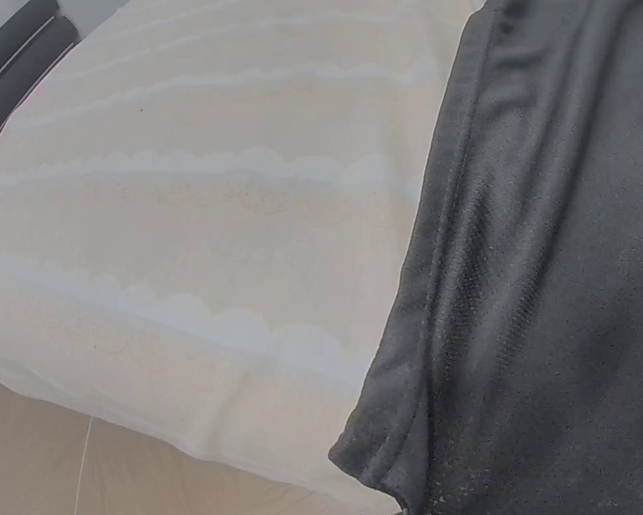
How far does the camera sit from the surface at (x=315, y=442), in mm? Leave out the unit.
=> 110
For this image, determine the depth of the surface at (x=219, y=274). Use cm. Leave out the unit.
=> 14.1
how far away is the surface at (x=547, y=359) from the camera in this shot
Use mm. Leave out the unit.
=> 95
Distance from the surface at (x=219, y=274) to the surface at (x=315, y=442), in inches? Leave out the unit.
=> 3.0
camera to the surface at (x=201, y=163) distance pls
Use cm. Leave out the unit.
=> 18.0
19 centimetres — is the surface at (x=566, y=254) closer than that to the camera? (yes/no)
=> Yes.
